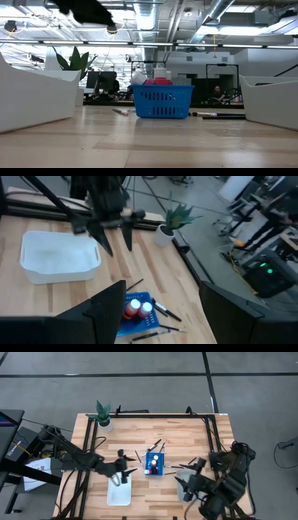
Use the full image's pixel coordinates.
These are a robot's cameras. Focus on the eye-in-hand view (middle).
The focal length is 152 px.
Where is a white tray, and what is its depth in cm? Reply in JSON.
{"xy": [61, 255], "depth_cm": 51.2}
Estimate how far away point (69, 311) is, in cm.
6.2
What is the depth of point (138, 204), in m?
2.99
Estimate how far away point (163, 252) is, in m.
0.77
